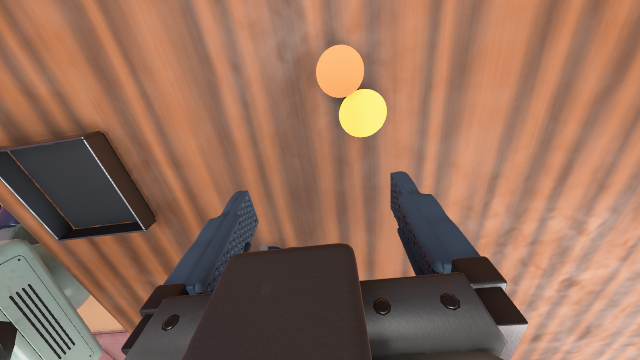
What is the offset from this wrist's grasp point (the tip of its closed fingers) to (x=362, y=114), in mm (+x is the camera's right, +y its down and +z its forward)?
(43, -79, 73)

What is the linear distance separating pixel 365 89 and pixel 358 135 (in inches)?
1.80

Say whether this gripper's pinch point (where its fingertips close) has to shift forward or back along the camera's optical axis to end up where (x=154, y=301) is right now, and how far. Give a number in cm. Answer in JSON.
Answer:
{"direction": "back", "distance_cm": 7.4}

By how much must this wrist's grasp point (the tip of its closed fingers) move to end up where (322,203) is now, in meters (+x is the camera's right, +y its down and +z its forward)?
(0.003, 0.018, 0.138)

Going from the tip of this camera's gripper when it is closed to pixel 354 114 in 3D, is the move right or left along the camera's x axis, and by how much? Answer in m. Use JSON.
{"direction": "right", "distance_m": 0.035}

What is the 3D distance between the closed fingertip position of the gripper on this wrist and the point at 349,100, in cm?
11.7

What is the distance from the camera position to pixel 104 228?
1.002 feet

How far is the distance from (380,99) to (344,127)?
4.4 cm

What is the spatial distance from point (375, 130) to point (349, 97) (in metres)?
0.044

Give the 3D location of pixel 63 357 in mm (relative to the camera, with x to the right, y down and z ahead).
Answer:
(-471, 326, 418)

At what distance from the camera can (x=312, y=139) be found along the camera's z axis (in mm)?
255

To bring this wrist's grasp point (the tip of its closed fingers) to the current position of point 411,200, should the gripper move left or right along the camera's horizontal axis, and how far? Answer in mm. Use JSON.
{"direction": "right", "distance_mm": 47}

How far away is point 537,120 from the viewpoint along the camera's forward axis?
24.0 centimetres

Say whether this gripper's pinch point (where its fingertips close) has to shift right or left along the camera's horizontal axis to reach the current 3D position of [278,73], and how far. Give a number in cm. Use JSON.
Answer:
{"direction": "left", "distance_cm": 4.1}

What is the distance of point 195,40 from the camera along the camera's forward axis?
0.692 ft

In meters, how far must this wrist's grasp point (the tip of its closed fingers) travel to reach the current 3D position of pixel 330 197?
0.134

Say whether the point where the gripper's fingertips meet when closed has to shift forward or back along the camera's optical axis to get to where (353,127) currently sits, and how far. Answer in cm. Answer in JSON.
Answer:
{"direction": "forward", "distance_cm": 7.9}

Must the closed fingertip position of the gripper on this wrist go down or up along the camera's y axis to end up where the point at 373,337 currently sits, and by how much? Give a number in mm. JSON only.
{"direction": "down", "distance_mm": 25}

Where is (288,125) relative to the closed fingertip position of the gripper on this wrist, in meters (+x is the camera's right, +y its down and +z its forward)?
(-0.034, -0.072, 0.090)

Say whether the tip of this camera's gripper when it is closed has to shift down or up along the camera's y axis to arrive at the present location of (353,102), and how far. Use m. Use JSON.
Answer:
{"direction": "up", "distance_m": 0.090}
